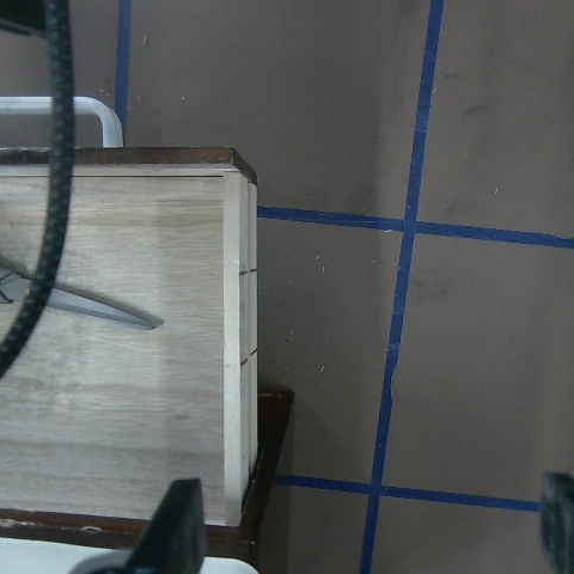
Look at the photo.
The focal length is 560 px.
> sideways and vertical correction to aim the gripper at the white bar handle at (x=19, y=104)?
Needs 190 mm to the left and 147 mm up to point at the white bar handle at (x=19, y=104).
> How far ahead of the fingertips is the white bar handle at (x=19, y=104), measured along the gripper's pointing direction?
172 mm.
